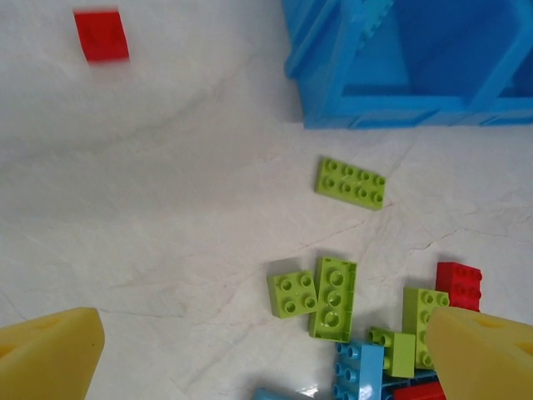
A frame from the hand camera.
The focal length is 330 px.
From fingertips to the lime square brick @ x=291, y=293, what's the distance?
6.2 in
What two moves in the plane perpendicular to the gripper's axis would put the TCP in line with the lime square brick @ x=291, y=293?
right 0.9 in, down 3.9 in
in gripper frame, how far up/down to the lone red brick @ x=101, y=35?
up 3.1 in
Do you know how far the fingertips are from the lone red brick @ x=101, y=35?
9.8 in
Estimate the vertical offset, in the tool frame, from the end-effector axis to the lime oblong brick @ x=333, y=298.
down 4.6 in
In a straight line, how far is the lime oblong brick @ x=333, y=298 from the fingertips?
7.5 in
